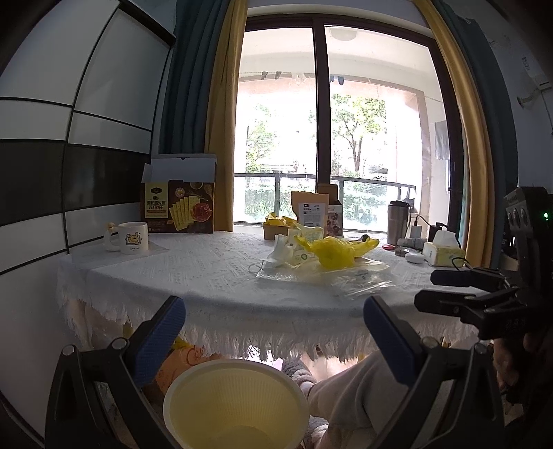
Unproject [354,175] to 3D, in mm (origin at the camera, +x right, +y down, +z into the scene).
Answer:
(996, -742, 2402)

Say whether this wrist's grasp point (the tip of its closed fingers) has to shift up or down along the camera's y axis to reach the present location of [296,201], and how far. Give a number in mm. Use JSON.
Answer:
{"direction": "up", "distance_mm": 152}

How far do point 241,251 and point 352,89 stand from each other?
2567mm

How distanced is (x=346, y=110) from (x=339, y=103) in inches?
4.61

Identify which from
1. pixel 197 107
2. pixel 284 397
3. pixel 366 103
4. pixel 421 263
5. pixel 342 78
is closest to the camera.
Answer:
pixel 284 397

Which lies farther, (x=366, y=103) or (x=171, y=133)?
(x=366, y=103)

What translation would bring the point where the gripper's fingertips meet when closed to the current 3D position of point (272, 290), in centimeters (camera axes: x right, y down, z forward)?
(-0.2, 6.5, 24.8)

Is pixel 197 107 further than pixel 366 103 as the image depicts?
No

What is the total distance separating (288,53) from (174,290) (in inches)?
104.86

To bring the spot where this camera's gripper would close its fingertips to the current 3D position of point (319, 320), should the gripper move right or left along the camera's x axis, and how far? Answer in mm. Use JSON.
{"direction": "right", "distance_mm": 74}

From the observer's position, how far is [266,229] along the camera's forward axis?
80.4cm

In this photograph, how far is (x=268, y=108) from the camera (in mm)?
2313

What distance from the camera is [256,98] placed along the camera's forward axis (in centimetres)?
227.7

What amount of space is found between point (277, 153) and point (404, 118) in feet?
5.739

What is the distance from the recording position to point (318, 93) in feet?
2.997

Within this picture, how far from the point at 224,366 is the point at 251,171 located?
97.94 inches

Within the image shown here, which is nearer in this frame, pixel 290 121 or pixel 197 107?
pixel 197 107

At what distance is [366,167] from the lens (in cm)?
235.9

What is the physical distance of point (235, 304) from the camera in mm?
331

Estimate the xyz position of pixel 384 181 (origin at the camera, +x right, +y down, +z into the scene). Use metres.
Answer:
(1.377, -0.670, 2.325)

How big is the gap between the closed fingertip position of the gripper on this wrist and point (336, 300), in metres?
0.248

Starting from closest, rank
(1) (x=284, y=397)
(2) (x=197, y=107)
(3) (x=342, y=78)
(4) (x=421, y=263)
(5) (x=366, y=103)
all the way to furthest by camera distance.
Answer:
(1) (x=284, y=397) < (4) (x=421, y=263) < (2) (x=197, y=107) < (3) (x=342, y=78) < (5) (x=366, y=103)

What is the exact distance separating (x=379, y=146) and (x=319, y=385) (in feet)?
8.732

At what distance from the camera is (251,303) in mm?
332

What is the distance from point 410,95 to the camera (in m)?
1.854

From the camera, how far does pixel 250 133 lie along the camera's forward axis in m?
2.468

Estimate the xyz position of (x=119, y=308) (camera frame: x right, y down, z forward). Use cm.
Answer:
(-34.1, 16.3, 36.0)
